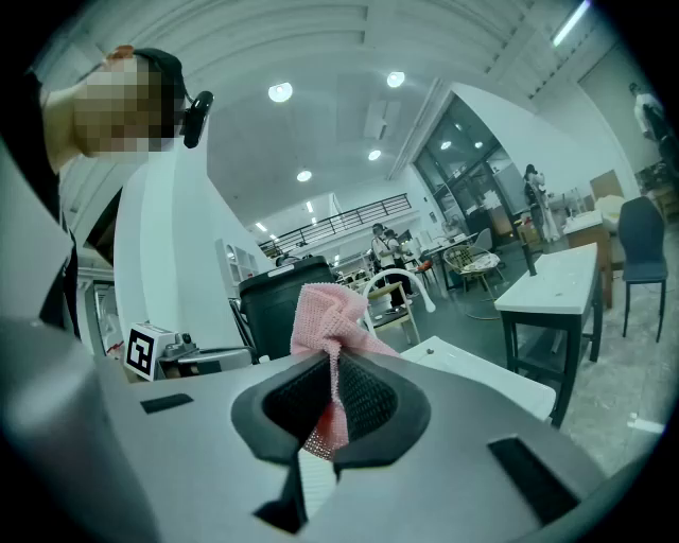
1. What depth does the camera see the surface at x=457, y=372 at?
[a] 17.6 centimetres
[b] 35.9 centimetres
b
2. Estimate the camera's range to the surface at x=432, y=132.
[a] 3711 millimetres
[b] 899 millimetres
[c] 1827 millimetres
a
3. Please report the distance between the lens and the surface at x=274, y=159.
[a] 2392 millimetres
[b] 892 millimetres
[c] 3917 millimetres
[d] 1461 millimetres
c
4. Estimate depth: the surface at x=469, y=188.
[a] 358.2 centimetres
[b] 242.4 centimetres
a
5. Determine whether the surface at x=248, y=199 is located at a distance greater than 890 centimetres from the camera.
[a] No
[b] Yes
a
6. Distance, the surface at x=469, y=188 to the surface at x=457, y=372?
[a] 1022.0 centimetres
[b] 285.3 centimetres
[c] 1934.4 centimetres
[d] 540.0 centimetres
d
